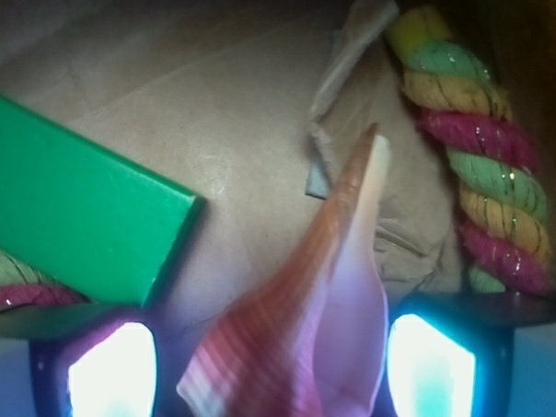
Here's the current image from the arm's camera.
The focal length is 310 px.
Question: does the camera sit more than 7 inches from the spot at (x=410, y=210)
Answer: no

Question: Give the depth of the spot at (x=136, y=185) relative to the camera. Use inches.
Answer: It's about 2.6 inches away.

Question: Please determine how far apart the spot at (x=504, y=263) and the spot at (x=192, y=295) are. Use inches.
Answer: Just about 2.9 inches.

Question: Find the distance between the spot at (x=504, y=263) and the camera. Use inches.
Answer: The depth is 2.6 inches.

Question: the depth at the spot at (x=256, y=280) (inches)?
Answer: The depth is 2.9 inches.

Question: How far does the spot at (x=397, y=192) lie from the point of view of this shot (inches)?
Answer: Around 3.0 inches.

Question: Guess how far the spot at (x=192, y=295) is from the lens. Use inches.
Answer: Close to 2.9 inches.

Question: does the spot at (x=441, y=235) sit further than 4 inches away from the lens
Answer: no

